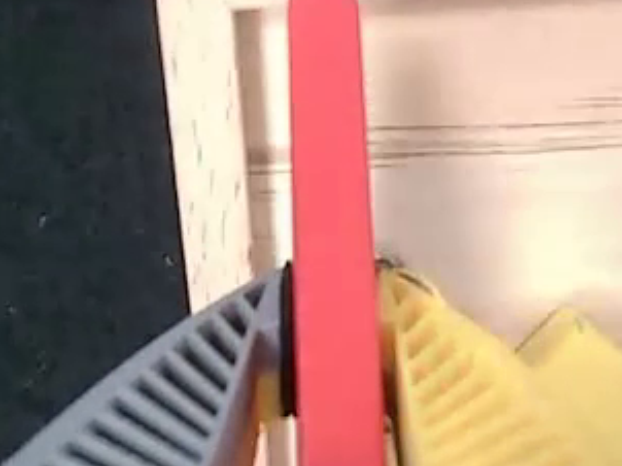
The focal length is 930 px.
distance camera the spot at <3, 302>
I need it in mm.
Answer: 152
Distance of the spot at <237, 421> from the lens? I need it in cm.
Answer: 10
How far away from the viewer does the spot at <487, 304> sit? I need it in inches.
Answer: 6
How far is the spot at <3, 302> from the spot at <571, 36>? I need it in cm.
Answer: 10
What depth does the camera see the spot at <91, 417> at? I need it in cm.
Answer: 10
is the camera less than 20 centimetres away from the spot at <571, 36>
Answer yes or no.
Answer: Yes
